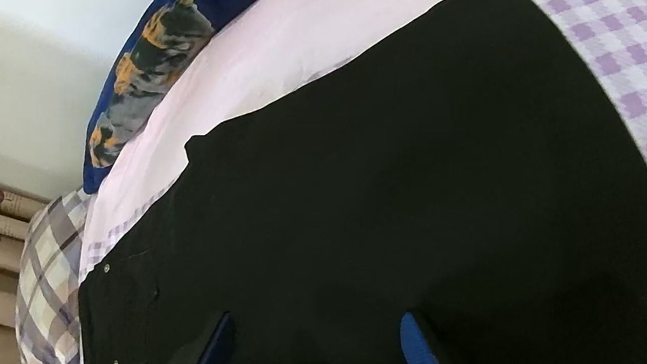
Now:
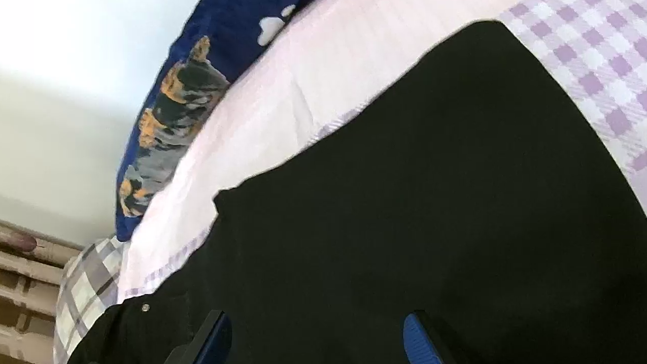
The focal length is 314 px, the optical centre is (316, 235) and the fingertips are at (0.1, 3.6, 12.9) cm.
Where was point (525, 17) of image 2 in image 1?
out of view
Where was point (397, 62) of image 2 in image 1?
[402, 14]
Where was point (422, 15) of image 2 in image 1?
out of view
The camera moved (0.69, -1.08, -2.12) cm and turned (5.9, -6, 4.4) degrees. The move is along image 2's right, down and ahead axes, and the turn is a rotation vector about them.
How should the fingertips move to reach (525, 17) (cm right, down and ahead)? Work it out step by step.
In image 1: out of view, so can't triangulate
Estimated depth: about 12.9 cm
Right of the camera: about 13.4 cm
Down from the camera: about -13.9 cm
Offset = (right, down, depth) - fingertips = (13.4, -13.9, 12.9) - (0.1, 3.6, 12.9) = (13.3, -17.5, 0.0) cm
Between the fingers? no
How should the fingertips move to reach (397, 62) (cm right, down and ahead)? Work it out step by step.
In image 1: (402, 14)
Lens distortion: too large to triangulate
Estimated depth: about 20.4 cm
Right of the camera: about 6.1 cm
Down from the camera: about -13.0 cm
Offset = (right, down, depth) - fingertips = (6.1, -13.0, 20.4) - (0.1, 3.6, 12.9) = (6.0, -16.6, 7.5) cm
Between the fingers? no
